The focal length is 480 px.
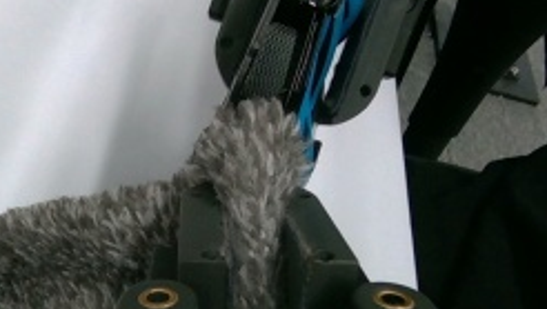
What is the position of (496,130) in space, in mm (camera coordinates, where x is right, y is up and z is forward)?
(554, 58, 1312)

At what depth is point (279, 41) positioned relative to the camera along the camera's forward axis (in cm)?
13.5

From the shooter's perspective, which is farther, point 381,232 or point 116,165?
point 381,232

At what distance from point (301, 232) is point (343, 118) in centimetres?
6.0

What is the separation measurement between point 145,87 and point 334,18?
15.5 cm

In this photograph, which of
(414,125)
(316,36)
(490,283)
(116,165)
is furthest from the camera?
(414,125)

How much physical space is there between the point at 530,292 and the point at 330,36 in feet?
0.899

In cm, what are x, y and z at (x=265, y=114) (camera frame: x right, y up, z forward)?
(-0.2, 0.9, 10.7)

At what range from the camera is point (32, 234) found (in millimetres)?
107

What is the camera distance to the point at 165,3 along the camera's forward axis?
306mm

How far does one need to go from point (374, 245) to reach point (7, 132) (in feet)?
0.639

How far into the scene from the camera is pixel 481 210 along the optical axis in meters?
0.394

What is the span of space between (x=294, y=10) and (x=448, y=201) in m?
0.310

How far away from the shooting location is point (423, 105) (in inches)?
22.51

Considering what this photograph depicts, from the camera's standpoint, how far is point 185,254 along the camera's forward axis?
0.078 meters

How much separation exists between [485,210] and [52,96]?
1.054ft

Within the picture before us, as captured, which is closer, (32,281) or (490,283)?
(32,281)

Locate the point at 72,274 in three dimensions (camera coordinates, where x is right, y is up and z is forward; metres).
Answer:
(-0.048, -0.028, 0.107)

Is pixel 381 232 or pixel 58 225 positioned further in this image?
pixel 381 232

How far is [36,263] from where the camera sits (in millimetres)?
107

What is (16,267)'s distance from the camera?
4.22 inches

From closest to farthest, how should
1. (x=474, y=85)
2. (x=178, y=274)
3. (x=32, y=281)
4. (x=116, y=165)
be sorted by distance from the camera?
1. (x=178, y=274)
2. (x=32, y=281)
3. (x=116, y=165)
4. (x=474, y=85)

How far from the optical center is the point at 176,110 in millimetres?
264
